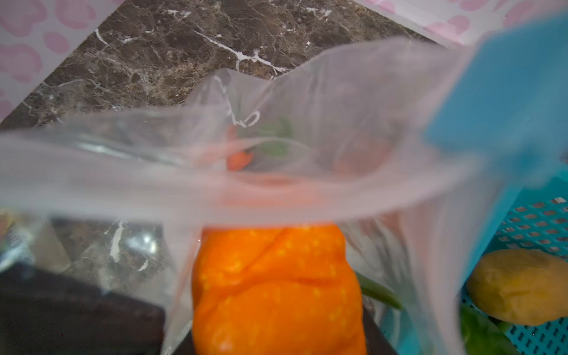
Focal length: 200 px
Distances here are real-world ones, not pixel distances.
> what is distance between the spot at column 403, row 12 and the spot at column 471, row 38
115 millimetres
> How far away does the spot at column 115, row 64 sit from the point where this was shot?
340 millimetres
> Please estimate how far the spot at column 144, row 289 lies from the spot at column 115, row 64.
344 millimetres
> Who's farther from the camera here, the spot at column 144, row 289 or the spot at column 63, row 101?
the spot at column 63, row 101
